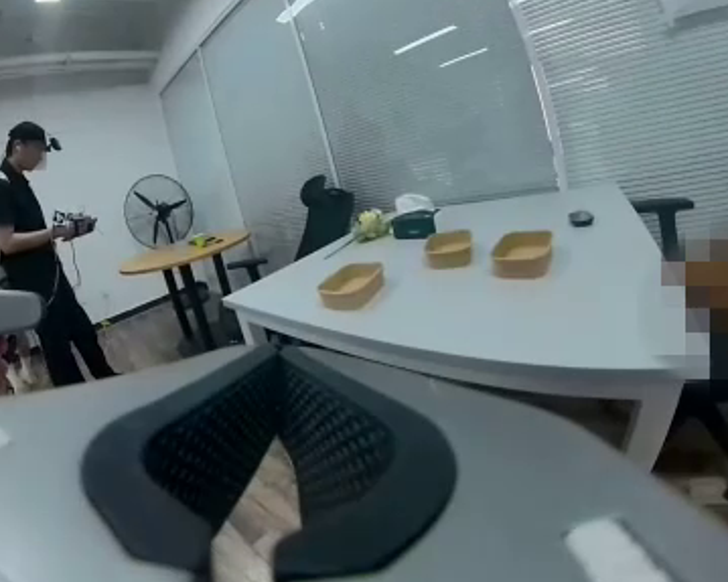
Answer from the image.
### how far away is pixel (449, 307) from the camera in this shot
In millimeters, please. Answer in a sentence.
Pixel (449, 307) sits 592 millimeters from the camera.

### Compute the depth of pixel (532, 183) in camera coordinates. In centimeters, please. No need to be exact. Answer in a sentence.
Pixel (532, 183) is at a depth of 115 centimeters.

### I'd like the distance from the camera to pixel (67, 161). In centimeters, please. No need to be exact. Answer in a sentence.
The depth of pixel (67, 161) is 193 centimeters.

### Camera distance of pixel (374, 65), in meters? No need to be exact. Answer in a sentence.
Pixel (374, 65) has a depth from the camera of 1.22 meters.

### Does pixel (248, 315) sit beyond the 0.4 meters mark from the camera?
yes

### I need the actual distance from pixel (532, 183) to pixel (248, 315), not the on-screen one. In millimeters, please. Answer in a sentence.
Pixel (532, 183) and pixel (248, 315) are 1143 millimeters apart.

